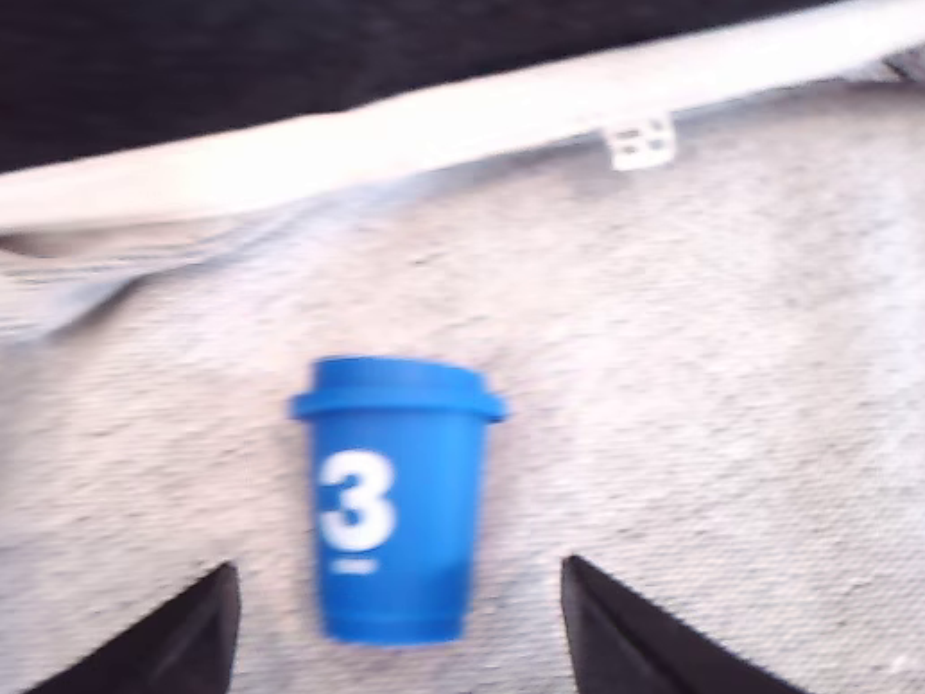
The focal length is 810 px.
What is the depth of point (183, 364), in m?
0.16
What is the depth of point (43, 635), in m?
0.15
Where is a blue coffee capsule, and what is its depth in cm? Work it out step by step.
Location: (393, 499)
Edge pixels: (399, 359), (399, 644)
Size in the image = 644 − 359 = 285 px
Physical size ≈ 4.6 cm
Depth = focal length × physical size / size in the image = 810 × 4.6 / 285 = 13.1 cm
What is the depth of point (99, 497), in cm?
15.7
